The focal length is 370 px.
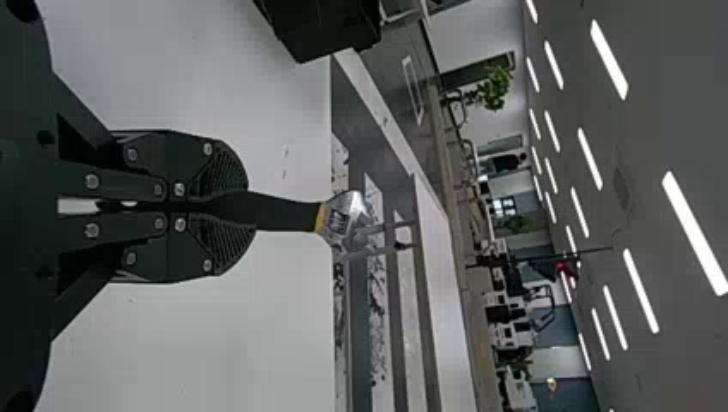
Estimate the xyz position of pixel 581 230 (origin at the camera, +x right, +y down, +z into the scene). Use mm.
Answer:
(4985, 626, 8746)

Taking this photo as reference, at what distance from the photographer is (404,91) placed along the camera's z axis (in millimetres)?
5897

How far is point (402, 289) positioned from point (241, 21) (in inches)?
122.51

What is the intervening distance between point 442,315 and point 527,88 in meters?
10.321

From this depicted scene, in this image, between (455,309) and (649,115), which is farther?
(649,115)

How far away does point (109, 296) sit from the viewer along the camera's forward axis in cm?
26.7

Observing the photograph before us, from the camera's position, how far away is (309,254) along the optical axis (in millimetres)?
536

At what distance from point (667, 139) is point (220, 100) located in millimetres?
4655

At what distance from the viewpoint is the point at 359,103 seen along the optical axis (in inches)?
139.24

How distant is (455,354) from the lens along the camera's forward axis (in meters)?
1.341

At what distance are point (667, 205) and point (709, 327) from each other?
1296 millimetres

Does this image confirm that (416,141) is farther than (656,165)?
Yes

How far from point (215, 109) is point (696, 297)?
516.6 centimetres

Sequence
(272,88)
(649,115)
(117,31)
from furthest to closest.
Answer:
(649,115) → (272,88) → (117,31)

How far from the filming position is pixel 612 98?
5.027m

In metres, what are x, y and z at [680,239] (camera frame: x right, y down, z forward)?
(3.346, 0.378, 3.976)

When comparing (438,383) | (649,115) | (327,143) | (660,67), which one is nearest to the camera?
(327,143)

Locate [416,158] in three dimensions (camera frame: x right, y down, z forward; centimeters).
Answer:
(70.7, -69.3, 567.0)

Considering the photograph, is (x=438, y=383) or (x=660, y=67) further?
(x=660, y=67)

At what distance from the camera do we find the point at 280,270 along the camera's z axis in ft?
1.525

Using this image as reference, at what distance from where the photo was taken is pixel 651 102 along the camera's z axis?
12.917 ft

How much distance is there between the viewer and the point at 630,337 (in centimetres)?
668.6

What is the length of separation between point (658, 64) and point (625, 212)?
2549 mm
